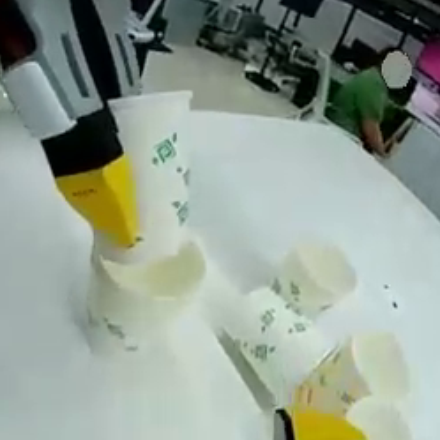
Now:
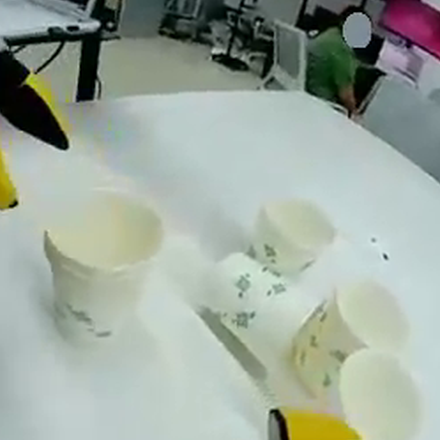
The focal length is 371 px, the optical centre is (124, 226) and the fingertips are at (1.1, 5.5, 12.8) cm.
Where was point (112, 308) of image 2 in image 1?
[144, 326]
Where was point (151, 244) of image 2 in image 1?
[195, 274]
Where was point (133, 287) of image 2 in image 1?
[172, 312]
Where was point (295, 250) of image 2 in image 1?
[318, 291]
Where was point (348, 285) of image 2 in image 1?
[364, 334]
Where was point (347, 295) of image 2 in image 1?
[361, 344]
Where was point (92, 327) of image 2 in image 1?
[123, 341]
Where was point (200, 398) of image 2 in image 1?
[211, 421]
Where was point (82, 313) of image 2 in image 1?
[116, 327]
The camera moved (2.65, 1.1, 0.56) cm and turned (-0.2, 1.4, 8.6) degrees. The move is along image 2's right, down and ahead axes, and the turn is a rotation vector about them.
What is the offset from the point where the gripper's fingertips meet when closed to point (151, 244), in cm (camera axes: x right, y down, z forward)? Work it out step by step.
In image 1: (195, 274)
Lens distortion: small
Corrected for the turn = (195, 274) rotated by (0.2, -1.4, -8.6) degrees = (192, 262)
Parallax in x = 192 − 151 = 41 px
Pixels from centre = 192 − 124 = 68 px
Depth = (focal length × move right − pixels from centre × move ahead) ÷ parallax = (371 × 2.65 − 68 × 0.56) ÷ 41 = (983.15 − 38.08) ÷ 41 = 945.07 ÷ 41 = 23.1 cm
Right of the camera = (x − centre x) × depth ÷ focal length = (151 − 124) × 23.1 ÷ 371 = 1.7 cm
Down from the camera = (y − centre y) × depth ÷ focal length = (244 − 226) × 23.1 ÷ 371 = 1.1 cm
Offset = (right, down, depth) − fingertips = (1.7, 1.1, 23.1) − (1.1, 5.5, 12.8) = (0.6, -4.4, 10.3) cm
Is that point where the fingertips would close? no
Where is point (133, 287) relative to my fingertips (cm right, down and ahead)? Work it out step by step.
In image 1: (172, 312)
Lens distortion: small
Corrected for the turn = (172, 312) rotated by (0.2, -1.4, -8.6) degrees = (175, 303)
Parallax in x = 175 − 133 = 42 px
Pixels from centre = 175 − 124 = 51 px
Depth = (focal length × move right − pixels from centre × move ahead) ÷ parallax = (371 × 2.65 − 51 × 0.56) ÷ 42 = (983.15 − 28.56) ÷ 42 = 954.59 ÷ 42 = 22.7 cm
Right of the camera = (x − centre x) × depth ÷ focal length = (133 − 124) × 22.7 ÷ 371 = 0.6 cm
Down from the camera = (y − centre y) × depth ÷ focal length = (287 − 226) × 22.7 ÷ 371 = 3.7 cm
Offset = (right, down, depth) − fingertips = (0.6, 3.7, 22.7) − (1.1, 5.5, 12.8) = (-0.5, -1.8, 9.9) cm
Is that point where the fingertips would close? no
